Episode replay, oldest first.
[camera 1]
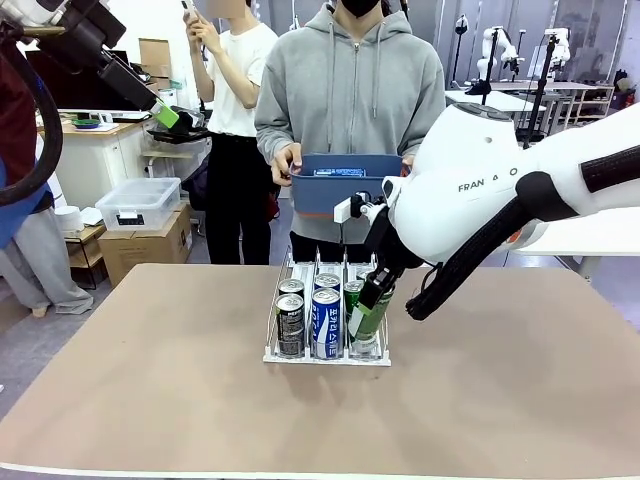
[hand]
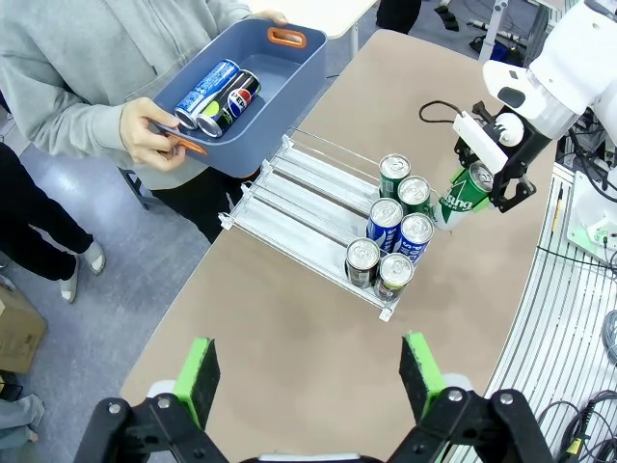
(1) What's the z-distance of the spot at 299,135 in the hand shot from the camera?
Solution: Roughly 77.6 centimetres.
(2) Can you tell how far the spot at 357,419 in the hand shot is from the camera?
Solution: Roughly 53.3 centimetres.
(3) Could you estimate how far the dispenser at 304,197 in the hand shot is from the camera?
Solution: Roughly 70.3 centimetres.
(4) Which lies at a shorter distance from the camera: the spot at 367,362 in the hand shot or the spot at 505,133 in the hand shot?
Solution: The spot at 505,133 in the hand shot.
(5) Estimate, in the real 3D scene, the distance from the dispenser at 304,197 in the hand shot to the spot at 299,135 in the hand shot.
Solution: Roughly 16.9 centimetres.
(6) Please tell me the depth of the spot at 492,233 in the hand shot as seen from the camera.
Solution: Roughly 63.7 centimetres.
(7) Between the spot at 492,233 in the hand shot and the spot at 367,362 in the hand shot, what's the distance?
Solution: Roughly 35.5 centimetres.
